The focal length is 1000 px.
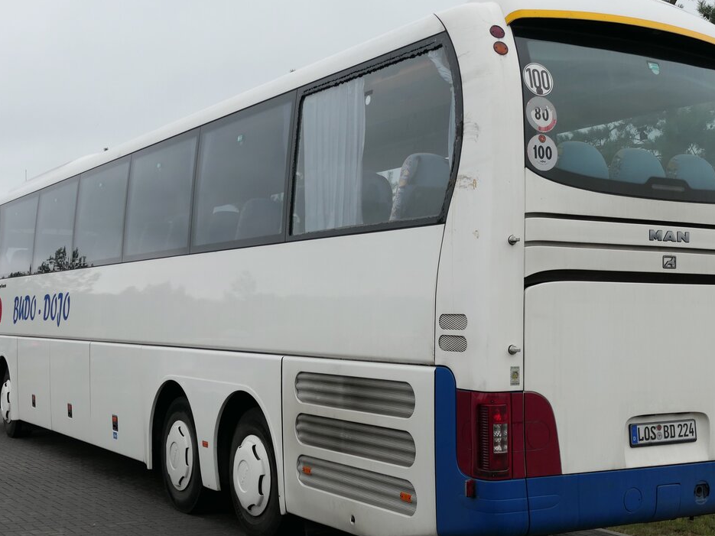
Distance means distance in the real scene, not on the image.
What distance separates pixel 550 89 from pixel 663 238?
113cm

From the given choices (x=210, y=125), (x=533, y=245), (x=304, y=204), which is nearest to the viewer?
(x=533, y=245)

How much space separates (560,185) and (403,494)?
1985 mm

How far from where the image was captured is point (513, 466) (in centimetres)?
534

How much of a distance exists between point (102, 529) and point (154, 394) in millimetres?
1444

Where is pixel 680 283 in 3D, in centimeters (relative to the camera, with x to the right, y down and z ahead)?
(196, 9, 602)

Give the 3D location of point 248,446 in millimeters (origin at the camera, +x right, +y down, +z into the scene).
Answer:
(-836, 1369, 7693)

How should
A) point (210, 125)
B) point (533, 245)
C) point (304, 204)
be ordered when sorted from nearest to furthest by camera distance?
point (533, 245) → point (304, 204) → point (210, 125)

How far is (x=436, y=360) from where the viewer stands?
5.58 meters

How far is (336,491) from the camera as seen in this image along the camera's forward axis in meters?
6.44

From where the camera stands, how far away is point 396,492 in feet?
19.2

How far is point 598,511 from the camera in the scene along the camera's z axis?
5.57 m

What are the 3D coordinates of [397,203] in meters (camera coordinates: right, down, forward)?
(0.24, -0.39, 6.12)

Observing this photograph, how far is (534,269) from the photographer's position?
5.49 m

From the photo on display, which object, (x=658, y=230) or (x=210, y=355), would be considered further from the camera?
(x=210, y=355)

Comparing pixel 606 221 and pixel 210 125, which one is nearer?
pixel 606 221

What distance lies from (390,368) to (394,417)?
0.29 m

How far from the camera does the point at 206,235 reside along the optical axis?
8548 millimetres

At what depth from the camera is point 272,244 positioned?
7.46 meters

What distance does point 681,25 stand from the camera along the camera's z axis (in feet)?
20.7

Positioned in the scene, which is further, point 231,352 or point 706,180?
point 231,352

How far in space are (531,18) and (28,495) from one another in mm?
7062

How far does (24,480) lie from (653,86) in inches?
316
